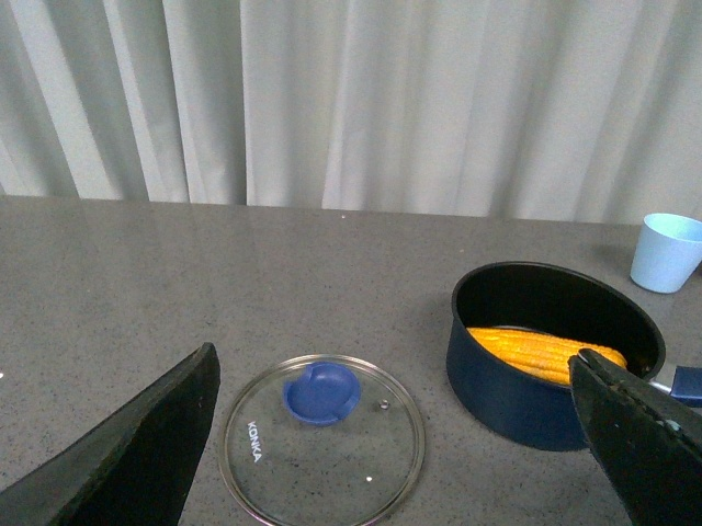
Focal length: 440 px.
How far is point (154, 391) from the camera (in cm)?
8.0
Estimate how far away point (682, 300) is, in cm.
53.5
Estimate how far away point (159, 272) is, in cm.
57.0
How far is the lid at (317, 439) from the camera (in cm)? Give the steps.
Physical size ≈ 16.4 cm
Endpoints: (221, 439), (425, 439)
Size in pixels = 425 - 221 = 204 px
Depth = focal length · physical size / size in pixels = 440 · 16.4 / 204 = 35.4 cm
